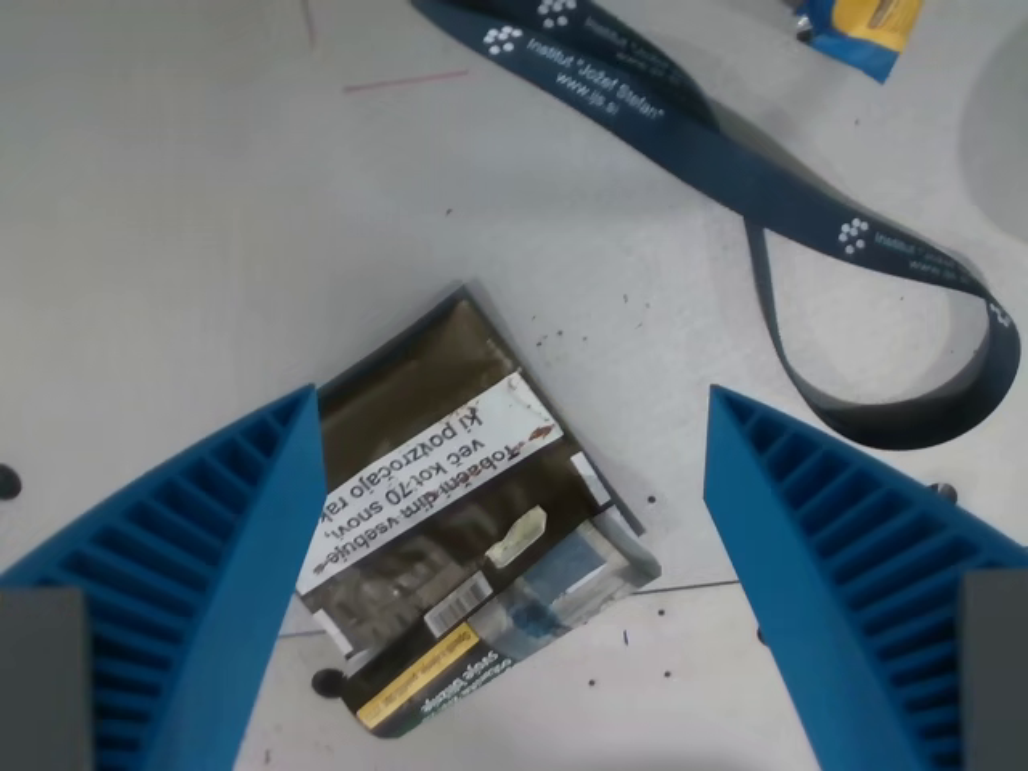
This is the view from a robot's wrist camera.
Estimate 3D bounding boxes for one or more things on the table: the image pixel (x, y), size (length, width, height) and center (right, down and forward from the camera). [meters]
brown tobacco pouch: [463, 530], [0.151, 0.142, 0.031], [-0.039, 0.061, 0.410] m

